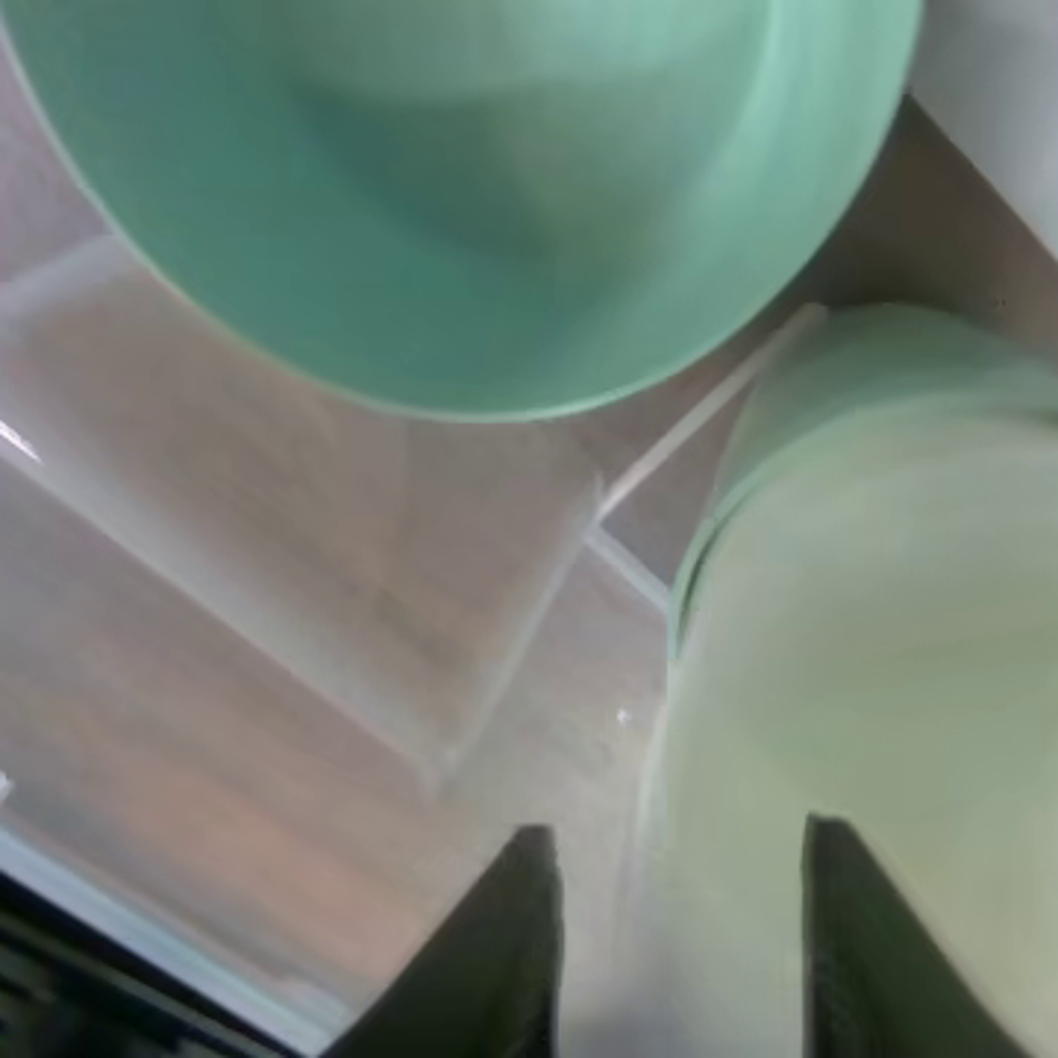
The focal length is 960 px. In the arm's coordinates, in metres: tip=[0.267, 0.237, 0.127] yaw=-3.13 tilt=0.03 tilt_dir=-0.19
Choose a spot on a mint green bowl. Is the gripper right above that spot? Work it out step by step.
Mint green bowl: at (480, 195)
Where the gripper would land: (682, 437)
Error right in the image: about -0.036 m
Error up in the image: about 0.054 m
Image right, in the arm's axes = (cos(yaw), sin(yaw)) = (cos(-3.13), sin(-3.13)) = (-1.000, -0.012)
Image up, in the arm's axes = (-sin(yaw), cos(yaw)) = (0.012, -1.000)
Move = error right * image right + error up * image up = -0.036 * (-1.000, -0.012) + 0.054 * (0.012, -1.000) = (0.037, -0.054) m
Goal = tip + move = (0.267, 0.237) + (0.037, -0.054) = (0.304, 0.183) m
Distance to move = sqrt(0.037^2 + (-0.054)^2) = 0.065 m
Lined up (within 0.02 m)? 0.065 >= 0.02, so no
